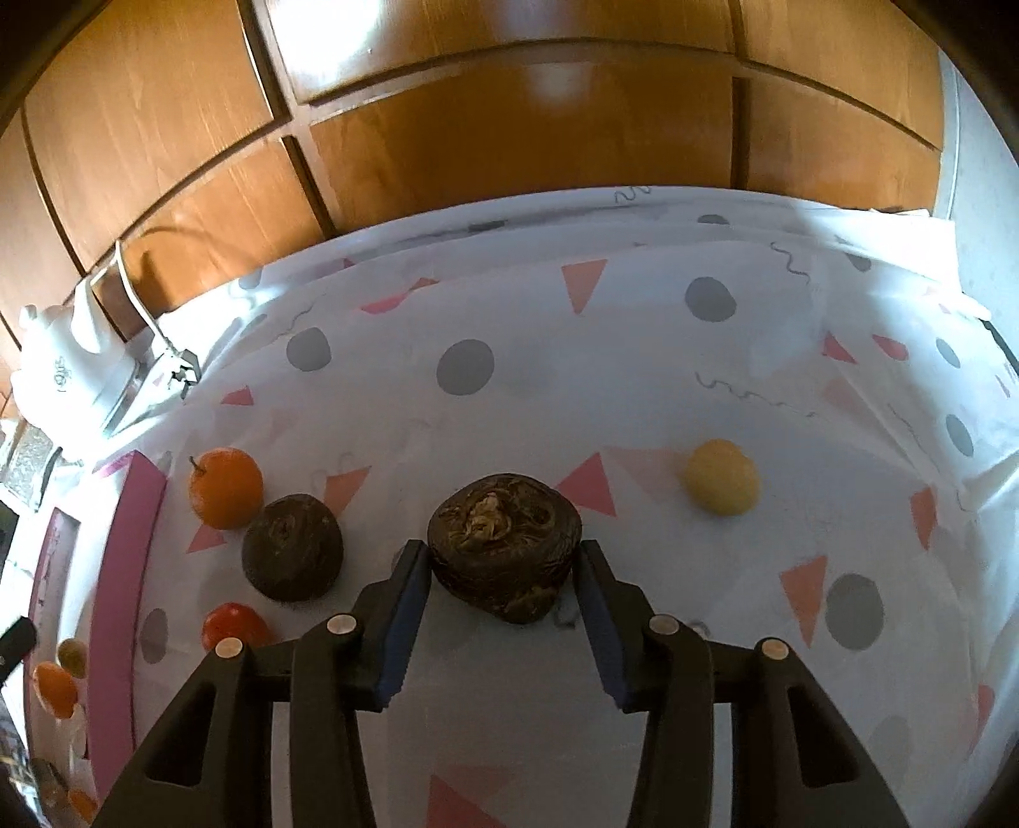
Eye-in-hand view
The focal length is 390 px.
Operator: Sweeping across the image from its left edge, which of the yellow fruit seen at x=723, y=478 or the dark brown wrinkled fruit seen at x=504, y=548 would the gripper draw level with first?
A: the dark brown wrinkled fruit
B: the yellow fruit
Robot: A
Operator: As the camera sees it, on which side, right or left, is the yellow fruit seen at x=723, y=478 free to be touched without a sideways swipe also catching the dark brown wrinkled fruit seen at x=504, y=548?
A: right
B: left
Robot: A
